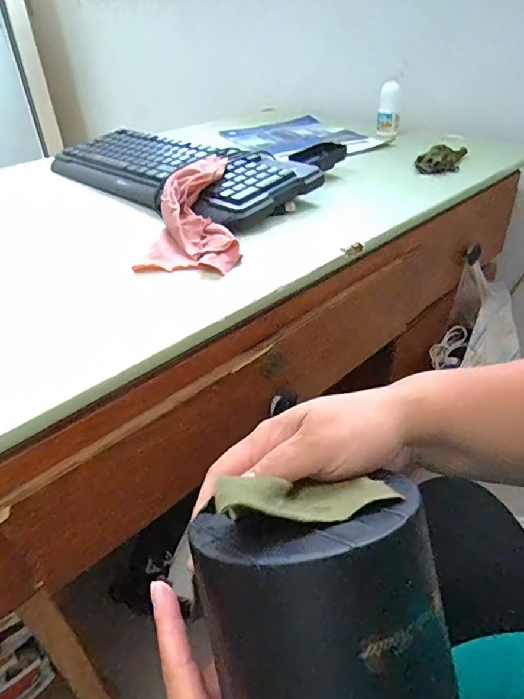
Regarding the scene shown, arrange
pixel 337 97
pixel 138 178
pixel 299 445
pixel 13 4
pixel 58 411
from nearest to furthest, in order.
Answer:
pixel 299 445, pixel 58 411, pixel 138 178, pixel 337 97, pixel 13 4

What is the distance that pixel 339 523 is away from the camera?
0.696ft

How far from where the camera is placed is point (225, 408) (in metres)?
0.461

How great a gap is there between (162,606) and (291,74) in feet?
4.277

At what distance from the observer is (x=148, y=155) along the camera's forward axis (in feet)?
2.272

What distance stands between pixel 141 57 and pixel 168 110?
166mm

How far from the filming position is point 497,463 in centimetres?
29.7

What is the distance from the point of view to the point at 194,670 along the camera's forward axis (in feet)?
0.800

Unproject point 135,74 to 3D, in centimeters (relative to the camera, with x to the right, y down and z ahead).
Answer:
(-41.9, -90.8, 157.0)

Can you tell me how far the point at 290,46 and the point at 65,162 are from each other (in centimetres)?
73.1

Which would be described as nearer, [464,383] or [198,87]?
[464,383]

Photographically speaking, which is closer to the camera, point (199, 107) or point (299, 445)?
point (299, 445)

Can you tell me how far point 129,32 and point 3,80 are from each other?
44.8 centimetres

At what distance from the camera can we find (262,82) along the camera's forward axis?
1.320 meters

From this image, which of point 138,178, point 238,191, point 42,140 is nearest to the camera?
point 238,191

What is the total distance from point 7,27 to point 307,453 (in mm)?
1807

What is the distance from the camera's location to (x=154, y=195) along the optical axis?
595 millimetres

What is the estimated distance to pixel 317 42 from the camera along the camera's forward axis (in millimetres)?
1103

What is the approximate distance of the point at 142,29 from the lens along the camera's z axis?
144.1 cm

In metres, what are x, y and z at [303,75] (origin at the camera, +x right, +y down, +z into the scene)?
(0.105, -0.696, 1.208)

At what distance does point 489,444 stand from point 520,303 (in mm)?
701

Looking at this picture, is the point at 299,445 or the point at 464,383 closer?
the point at 299,445

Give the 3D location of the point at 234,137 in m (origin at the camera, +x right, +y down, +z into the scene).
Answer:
(-0.053, -0.405, 0.907)
